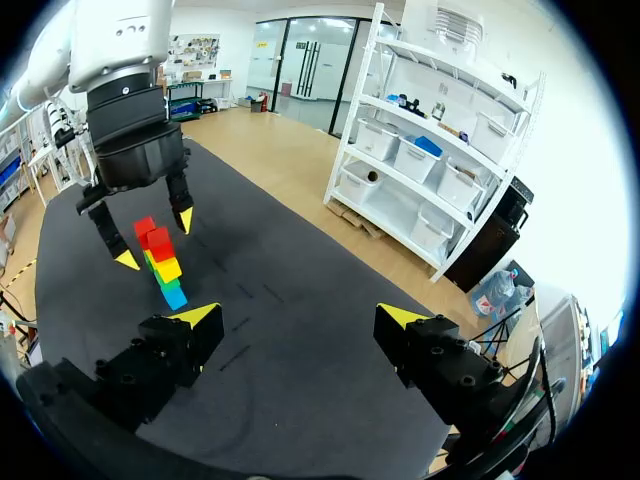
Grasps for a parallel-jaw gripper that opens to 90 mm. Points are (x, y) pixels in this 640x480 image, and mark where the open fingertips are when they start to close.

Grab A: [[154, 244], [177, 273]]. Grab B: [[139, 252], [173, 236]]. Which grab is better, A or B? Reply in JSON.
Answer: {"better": "B", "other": "finger_hits_object"}

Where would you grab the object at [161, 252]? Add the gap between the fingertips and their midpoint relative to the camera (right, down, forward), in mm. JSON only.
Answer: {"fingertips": [[141, 259], [178, 242]], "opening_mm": 63, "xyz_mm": [-200, 24, 238]}

